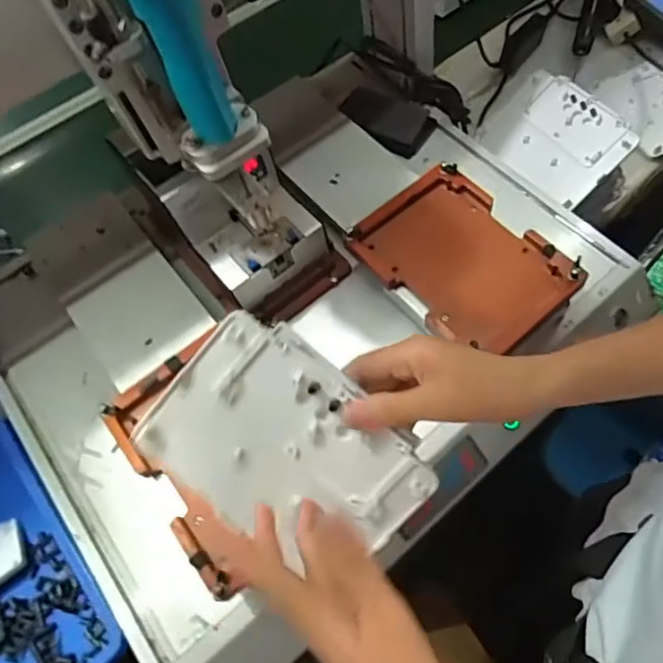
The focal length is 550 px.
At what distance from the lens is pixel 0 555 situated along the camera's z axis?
0.707 meters

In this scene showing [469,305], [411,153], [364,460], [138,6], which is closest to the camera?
[138,6]

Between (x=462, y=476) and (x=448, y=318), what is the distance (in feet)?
0.539

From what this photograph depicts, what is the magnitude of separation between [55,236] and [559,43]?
894 millimetres

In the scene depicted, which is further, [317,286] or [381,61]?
[381,61]

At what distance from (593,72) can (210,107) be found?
0.832m

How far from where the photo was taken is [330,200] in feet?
2.226

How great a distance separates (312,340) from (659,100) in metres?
0.713

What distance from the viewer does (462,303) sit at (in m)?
0.564

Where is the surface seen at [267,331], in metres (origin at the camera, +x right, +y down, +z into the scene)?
(-0.042, -0.001, 0.381)

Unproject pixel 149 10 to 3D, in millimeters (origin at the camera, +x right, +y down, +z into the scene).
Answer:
(-106, -190, 332)

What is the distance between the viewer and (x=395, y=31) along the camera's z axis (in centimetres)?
70.9

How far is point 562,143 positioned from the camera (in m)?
0.676

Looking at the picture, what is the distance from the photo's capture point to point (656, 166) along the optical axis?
809 millimetres

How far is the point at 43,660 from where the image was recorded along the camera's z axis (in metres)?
0.656

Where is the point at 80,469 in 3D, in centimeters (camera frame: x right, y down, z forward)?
(-25.7, 14.3, 60.6)

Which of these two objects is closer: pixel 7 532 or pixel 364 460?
pixel 364 460

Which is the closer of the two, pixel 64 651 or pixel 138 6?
pixel 138 6

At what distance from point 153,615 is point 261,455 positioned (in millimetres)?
233

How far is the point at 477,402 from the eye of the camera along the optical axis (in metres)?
0.360

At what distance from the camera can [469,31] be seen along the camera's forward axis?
41.08 inches

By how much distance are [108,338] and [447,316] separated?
0.371 meters

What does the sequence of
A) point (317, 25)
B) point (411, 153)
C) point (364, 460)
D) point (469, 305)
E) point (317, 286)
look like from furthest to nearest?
point (317, 25)
point (411, 153)
point (317, 286)
point (469, 305)
point (364, 460)
